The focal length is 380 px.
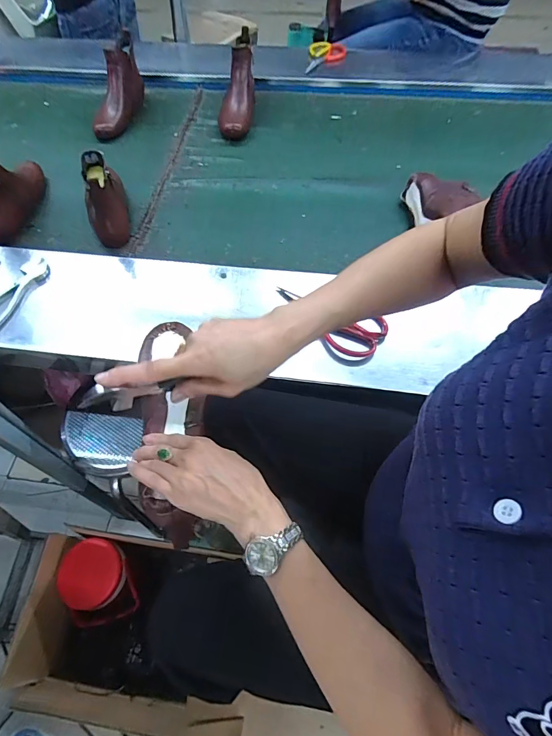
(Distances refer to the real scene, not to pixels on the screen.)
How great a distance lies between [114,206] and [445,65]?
114.3 centimetres

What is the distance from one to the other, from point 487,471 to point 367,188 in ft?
2.70

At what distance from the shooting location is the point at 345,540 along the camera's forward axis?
55.6cm

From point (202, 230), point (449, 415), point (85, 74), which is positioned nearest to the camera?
point (449, 415)

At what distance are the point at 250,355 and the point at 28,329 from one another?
501 millimetres

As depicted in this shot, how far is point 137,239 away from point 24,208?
0.852ft

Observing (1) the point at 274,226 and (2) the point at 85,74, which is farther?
(2) the point at 85,74

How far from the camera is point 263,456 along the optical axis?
57.3cm

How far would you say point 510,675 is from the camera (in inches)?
7.15

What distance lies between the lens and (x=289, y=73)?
107.9cm

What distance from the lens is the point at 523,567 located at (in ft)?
0.63

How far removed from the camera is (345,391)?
598mm

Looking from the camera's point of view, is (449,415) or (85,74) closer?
(449,415)

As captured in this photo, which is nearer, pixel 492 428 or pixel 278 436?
pixel 492 428

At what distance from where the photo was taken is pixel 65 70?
1.09 metres

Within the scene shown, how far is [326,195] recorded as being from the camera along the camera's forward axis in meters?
0.87

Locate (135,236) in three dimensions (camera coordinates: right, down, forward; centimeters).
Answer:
(-30.3, -27.9, 78.2)

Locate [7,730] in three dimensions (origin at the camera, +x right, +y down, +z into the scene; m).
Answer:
(-0.669, 0.897, 0.871)

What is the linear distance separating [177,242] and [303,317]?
0.54 metres

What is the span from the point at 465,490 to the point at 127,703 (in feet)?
2.98

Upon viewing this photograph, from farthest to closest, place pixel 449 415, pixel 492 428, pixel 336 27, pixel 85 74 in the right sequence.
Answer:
pixel 336 27
pixel 85 74
pixel 449 415
pixel 492 428

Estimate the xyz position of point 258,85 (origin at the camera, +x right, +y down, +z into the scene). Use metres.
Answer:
(-0.056, -0.807, 1.086)

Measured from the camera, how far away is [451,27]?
1.14 metres
